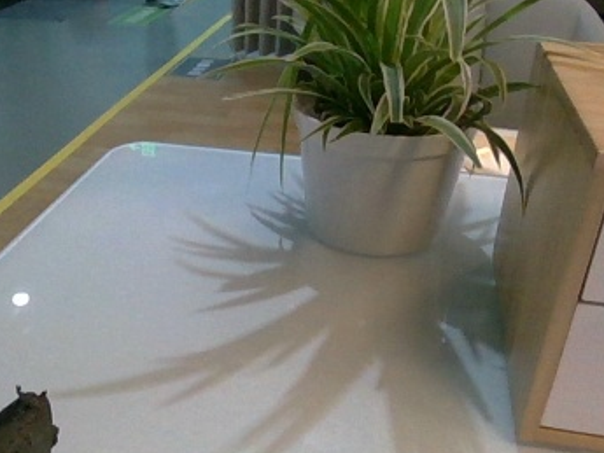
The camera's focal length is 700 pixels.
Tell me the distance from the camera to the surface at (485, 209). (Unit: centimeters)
80.7
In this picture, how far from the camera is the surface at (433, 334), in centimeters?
58.3
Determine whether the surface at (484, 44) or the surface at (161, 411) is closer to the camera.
surface at (161, 411)
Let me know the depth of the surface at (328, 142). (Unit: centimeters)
62.9
